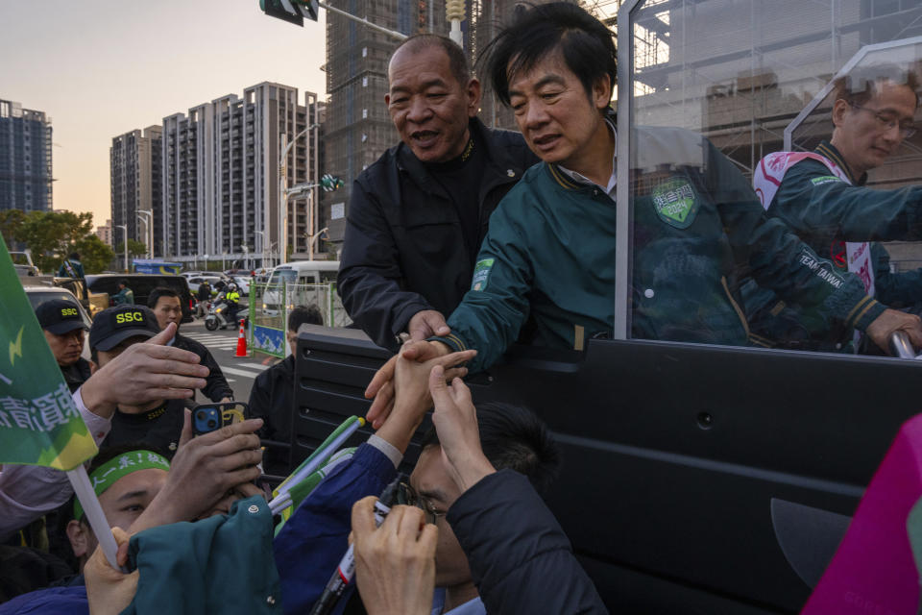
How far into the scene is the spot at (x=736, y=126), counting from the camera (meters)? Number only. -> 1.52
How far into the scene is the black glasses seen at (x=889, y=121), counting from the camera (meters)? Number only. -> 1.37
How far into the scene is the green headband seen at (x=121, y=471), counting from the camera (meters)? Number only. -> 1.83
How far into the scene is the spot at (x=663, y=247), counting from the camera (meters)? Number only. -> 1.57
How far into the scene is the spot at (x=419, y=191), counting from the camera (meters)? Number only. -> 2.21
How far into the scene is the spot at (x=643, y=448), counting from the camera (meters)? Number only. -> 1.48
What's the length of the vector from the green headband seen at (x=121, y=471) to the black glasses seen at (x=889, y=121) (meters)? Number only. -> 1.58
